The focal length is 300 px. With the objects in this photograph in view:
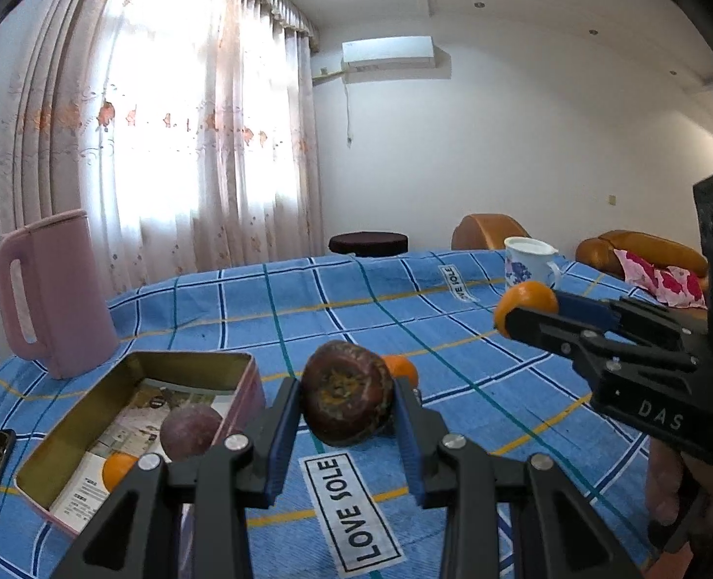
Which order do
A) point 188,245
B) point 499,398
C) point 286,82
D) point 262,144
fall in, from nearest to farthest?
1. point 499,398
2. point 188,245
3. point 262,144
4. point 286,82

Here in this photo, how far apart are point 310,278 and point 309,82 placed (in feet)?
8.105

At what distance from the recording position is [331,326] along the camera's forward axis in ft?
1.294

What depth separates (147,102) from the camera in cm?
83.1

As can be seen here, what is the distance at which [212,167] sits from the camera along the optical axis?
1245mm

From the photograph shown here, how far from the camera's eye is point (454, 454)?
0.227 feet

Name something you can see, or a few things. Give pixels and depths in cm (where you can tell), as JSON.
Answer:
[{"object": "purple fruit", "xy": [191, 433], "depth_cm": 15.3}, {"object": "dark brown wrinkled fruit", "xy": [347, 399], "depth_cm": 10.2}, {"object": "open pink tin", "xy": [244, 367]}, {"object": "small orange", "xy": [118, 470]}, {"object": "pink jug", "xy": [53, 293]}]

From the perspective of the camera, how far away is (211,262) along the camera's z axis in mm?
1359

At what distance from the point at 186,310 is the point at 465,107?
8.823 feet

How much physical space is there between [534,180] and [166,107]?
2746 millimetres

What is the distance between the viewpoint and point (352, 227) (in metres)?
2.677

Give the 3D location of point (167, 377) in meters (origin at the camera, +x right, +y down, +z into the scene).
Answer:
(-0.193, 0.087, 0.252)

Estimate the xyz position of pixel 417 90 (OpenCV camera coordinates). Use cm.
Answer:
(55.5, -176.7, 219.0)

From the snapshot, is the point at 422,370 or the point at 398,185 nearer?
the point at 422,370

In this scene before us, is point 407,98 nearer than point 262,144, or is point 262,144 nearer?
point 262,144

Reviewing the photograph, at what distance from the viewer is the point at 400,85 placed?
7.233 feet

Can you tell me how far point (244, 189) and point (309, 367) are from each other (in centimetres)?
171.0

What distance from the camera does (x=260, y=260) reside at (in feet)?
5.909
